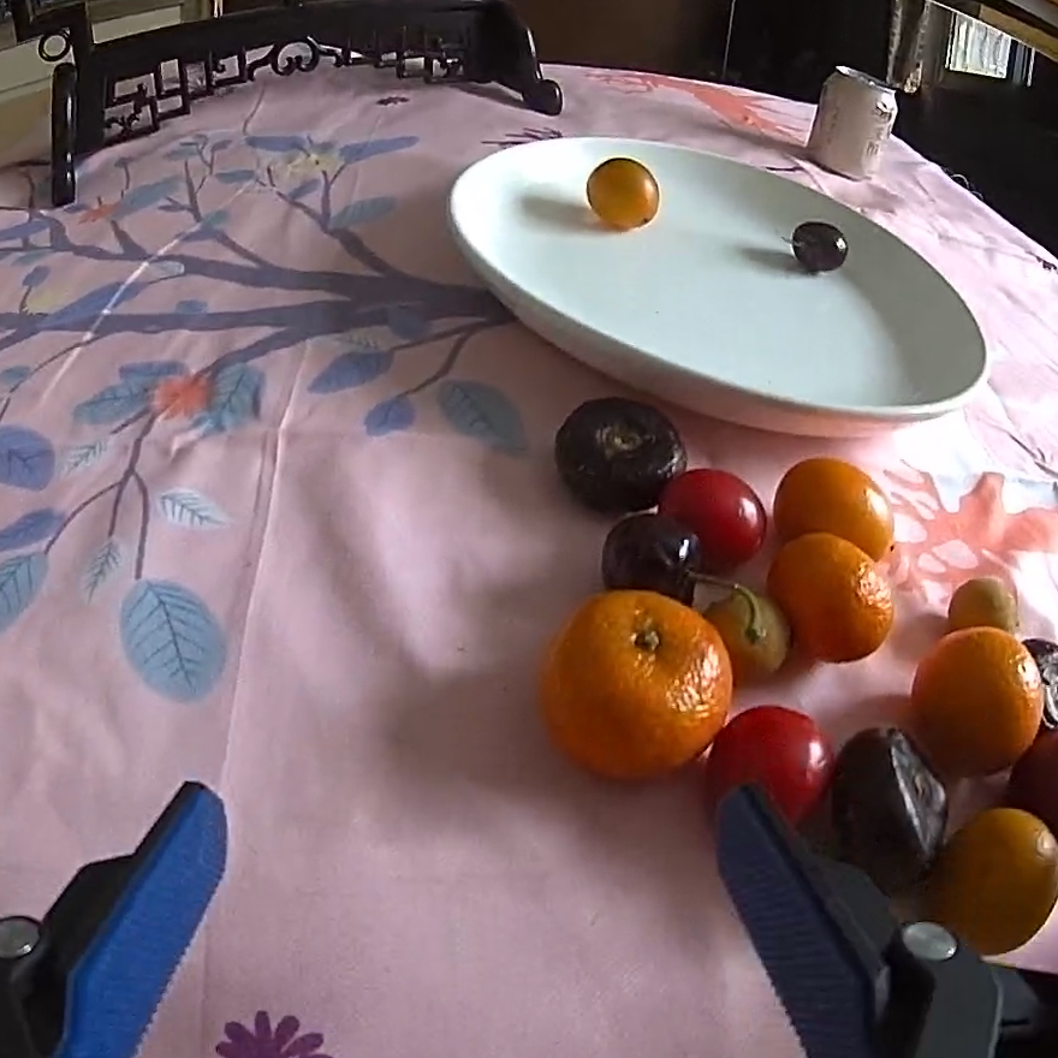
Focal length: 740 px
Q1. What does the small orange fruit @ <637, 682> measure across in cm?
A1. Around 4.2 cm.

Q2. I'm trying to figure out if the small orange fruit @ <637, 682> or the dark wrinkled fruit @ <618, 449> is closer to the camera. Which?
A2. The small orange fruit.

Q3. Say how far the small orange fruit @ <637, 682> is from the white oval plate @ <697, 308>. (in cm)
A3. Around 21.3 cm.

